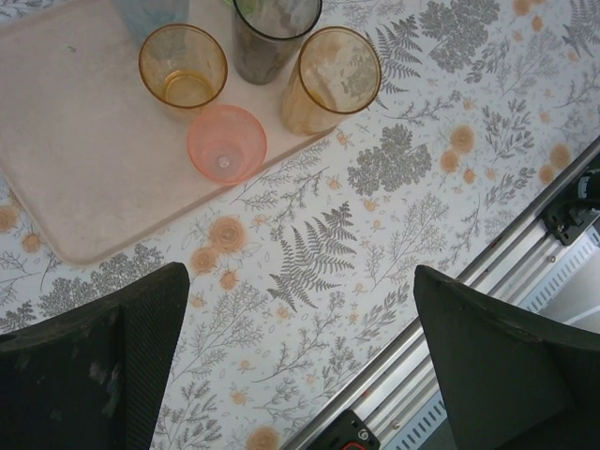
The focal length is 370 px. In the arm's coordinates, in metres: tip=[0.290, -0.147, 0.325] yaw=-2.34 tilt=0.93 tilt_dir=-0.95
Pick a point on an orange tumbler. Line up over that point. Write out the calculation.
Orange tumbler: at (183, 67)
Spot straight below the gripper: (244, 250)
Gap right in the image ≈ -0.075 m
Gap up in the image ≈ 0.217 m
Image right, in the arm's axes = (cos(yaw), sin(yaw)) = (cos(-2.34), sin(-2.34)) = (-0.696, -0.718)
Image up, in the arm's axes = (-sin(yaw), cos(yaw)) = (0.718, -0.696)
Move = gap right × image right + gap up × image up = -0.075 × (-0.696, -0.718) + 0.217 × (0.718, -0.696) = (0.208, -0.097) m
Goal = tip + move = (0.290, -0.147) + (0.208, -0.097) = (0.498, -0.244) m
Length of the move = √(0.208² + (-0.097)²) = 0.230 m
Lined up to begin with (within 0.02 m)? 0.230 ≥ 0.02, so no
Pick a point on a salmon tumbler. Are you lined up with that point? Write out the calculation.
Salmon tumbler: at (224, 143)
Spot straight below the gripper: (244, 250)
Gap right in the image ≈ -0.026 m
Gap up in the image ≈ 0.129 m
Image right, in the arm's axes = (cos(yaw), sin(yaw)) = (cos(-2.34), sin(-2.34)) = (-0.696, -0.718)
Image up, in the arm's axes = (-sin(yaw), cos(yaw)) = (0.718, -0.696)
Move = gap right × image right + gap up × image up = -0.026 × (-0.696, -0.718) + 0.129 × (0.718, -0.696) = (0.111, -0.071) m
Goal = tip + move = (0.290, -0.147) + (0.111, -0.071) = (0.401, -0.218) m
Length of the move = √(0.111² + (-0.071)²) = 0.132 m
Lined up (within 0.02 m)? 0.132 ≥ 0.02, so no
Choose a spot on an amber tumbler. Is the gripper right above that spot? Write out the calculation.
Amber tumbler: at (329, 82)
Spot straight below the gripper: (244, 250)
Gap right in the image ≈ 0.089 m
Gap up in the image ≈ 0.190 m
Image right, in the arm's axes = (cos(yaw), sin(yaw)) = (cos(-2.34), sin(-2.34)) = (-0.696, -0.718)
Image up, in the arm's axes = (-sin(yaw), cos(yaw)) = (0.718, -0.696)
Move = gap right × image right + gap up × image up = 0.089 × (-0.696, -0.718) + 0.190 × (0.718, -0.696) = (0.074, -0.196) m
Goal = tip + move = (0.290, -0.147) + (0.074, -0.196) = (0.364, -0.343) m
Length of the move = √(0.074² + (-0.196)²) = 0.210 m
Lined up (within 0.02 m)? 0.210 ≥ 0.02, so no
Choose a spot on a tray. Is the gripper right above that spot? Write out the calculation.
Tray: at (85, 159)
Spot straight below the gripper: (244, 250)
Gap right in the image ≈ -0.182 m
Gap up in the image ≈ 0.105 m
Image right, in the arm's axes = (cos(yaw), sin(yaw)) = (cos(-2.34), sin(-2.34)) = (-0.696, -0.718)
Image up, in the arm's axes = (-sin(yaw), cos(yaw)) = (0.718, -0.696)
Move = gap right × image right + gap up × image up = -0.182 × (-0.696, -0.718) + 0.105 × (0.718, -0.696) = (0.202, 0.058) m
Goal = tip + move = (0.290, -0.147) + (0.202, 0.058) = (0.492, -0.089) m
Length of the move = √(0.202² + 0.058²) = 0.210 m
Lined up (within 0.02 m)? 0.210 ≥ 0.02, so no
